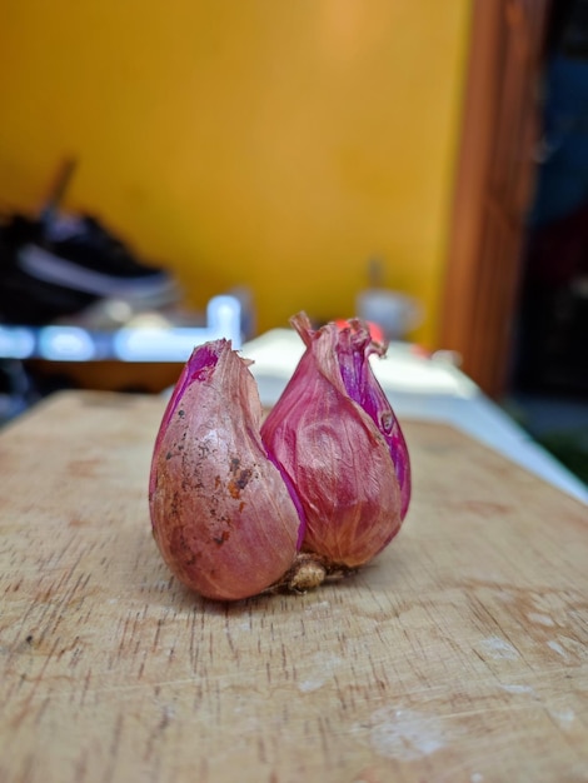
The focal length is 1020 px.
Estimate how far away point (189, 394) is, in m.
0.15
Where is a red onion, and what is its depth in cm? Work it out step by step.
Location: (277, 469)
Edge pixels: (169, 567), (382, 352)
Span in pixels = √((382 − 169)² + (567 − 352)²) = 303 px
Physical span ≈ 4.5 cm
Depth = focal length × physical span ÷ span in pixels = 1020 × 4.5 ÷ 303 = 15.1 cm
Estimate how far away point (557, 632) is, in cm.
14.8
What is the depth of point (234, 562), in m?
0.15
